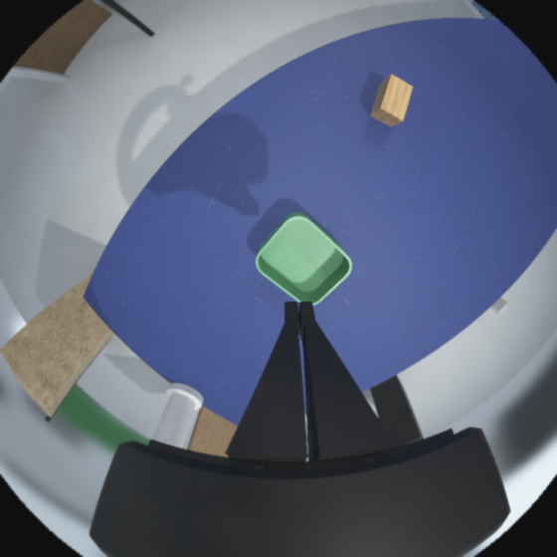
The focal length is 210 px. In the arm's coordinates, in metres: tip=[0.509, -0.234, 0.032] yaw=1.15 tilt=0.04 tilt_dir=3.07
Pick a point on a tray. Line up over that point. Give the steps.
Tray: pixel (302, 260)
Going straight down, the gripper lands at: (294, 256)
Error right in the image ≈ 0.011 m
Error up in the image ≈ -0.004 m
Image right, in the arm's axes = (cos(yaw), sin(yaw)) = (cos(1.15), sin(1.15)) = (0.408, 0.913)
Image up, in the arm's axes = (-sin(yaw), cos(yaw)) = (-0.913, 0.408)
Move = error right * image right + error up * image up = 0.011 * (0.408, 0.913) + (-0.004) * (-0.913, 0.408) = (0.008, 0.008) m
Target = tip + move = (0.509, -0.234) + (0.008, 0.008) = (0.517, -0.226) m
Distance to move = sqrt(0.008^2 + 0.008^2) = 0.011 m
Lined up before moving (within 0.02 m)? 0.011 < 0.02, so yes
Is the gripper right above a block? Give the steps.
Block: pixel (391, 100)
Going straight down, the gripper lands at: (294, 256)
Error right in the image ≈ 0.104 m
Error up in the image ≈ 0.194 m
Image right, in the arm's axes = (cos(yaw), sin(yaw)) = (cos(1.15), sin(1.15)) = (0.408, 0.913)
Image up, in the arm's axes = (-sin(yaw), cos(yaw)) = (-0.913, 0.408)
Move = error right * image right + error up * image up = 0.104 * (0.408, 0.913) + 0.194 * (-0.913, 0.408) = (-0.135, 0.174) m
Target = tip + move = (0.509, -0.234) + (-0.135, 0.174) = (0.374, -0.060) m
Distance to move = sqrt((-0.135)^2 + 0.174^2) = 0.220 m
Lined up (within 0.02 m)? 0.220 >= 0.02, so no
